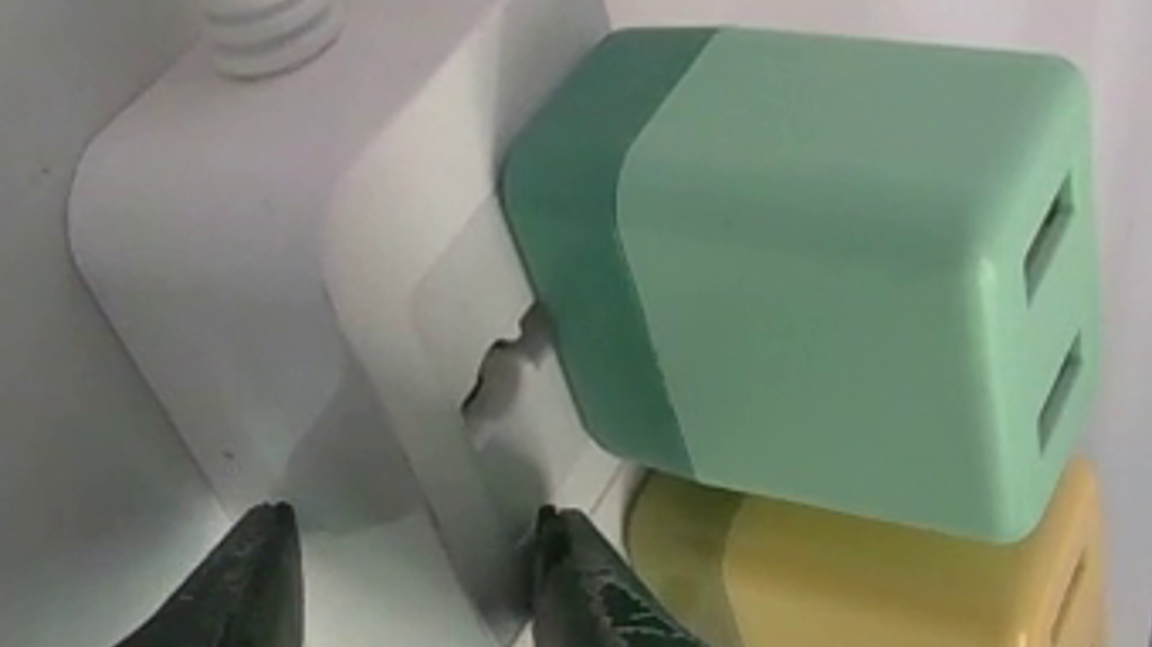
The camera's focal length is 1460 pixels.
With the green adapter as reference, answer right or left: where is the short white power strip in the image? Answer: Left.
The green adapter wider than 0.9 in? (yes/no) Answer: Yes.
